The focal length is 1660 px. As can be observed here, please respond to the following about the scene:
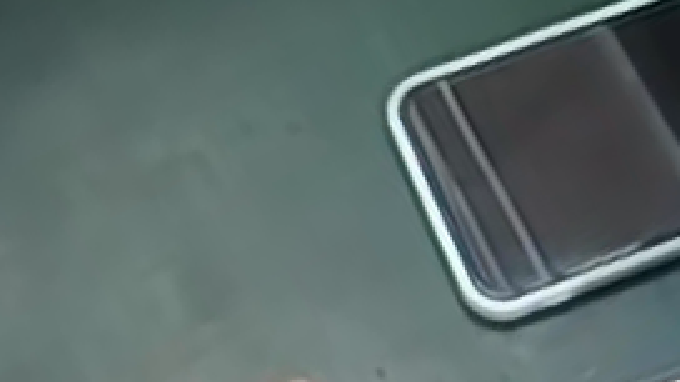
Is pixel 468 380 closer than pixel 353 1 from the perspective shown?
Yes

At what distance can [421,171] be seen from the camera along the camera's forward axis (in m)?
0.453

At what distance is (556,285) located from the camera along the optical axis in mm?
436

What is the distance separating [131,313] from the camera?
44.2cm

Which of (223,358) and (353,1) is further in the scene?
(353,1)

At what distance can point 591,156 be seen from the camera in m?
0.450

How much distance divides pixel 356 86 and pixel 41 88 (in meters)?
0.088

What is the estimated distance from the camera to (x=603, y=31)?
0.462 meters

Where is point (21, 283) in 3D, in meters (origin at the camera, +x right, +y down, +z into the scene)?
(-0.084, 0.024, 0.446)

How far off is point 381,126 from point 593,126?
0.059m

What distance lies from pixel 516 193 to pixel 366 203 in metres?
0.041

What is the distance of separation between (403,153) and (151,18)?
0.084m

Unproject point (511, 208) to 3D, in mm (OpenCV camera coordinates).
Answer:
(46, 5, 446)

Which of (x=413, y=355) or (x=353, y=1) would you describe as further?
(x=353, y=1)

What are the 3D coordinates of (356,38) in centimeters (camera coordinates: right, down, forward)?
(0.5, -4.4, 47.5)

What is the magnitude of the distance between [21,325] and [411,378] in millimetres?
103

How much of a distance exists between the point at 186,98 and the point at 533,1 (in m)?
0.103

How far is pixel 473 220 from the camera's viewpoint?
0.447 meters

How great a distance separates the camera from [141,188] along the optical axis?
0.457 m

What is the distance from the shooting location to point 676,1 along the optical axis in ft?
1.528

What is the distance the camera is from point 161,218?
45.4 centimetres
